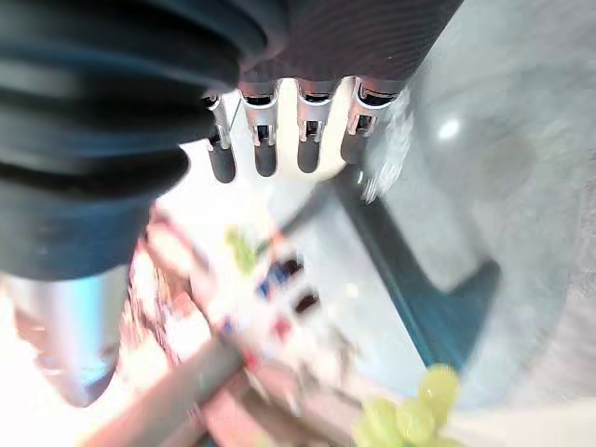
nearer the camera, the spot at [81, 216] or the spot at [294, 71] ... The spot at [81, 216]
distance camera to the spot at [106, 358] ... 13 centimeters
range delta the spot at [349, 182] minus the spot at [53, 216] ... 46 centimeters
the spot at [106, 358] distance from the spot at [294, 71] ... 14 centimeters
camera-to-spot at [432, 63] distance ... 68 centimeters
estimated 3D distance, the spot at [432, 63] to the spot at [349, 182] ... 42 centimeters
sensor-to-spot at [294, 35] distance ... 7 centimeters
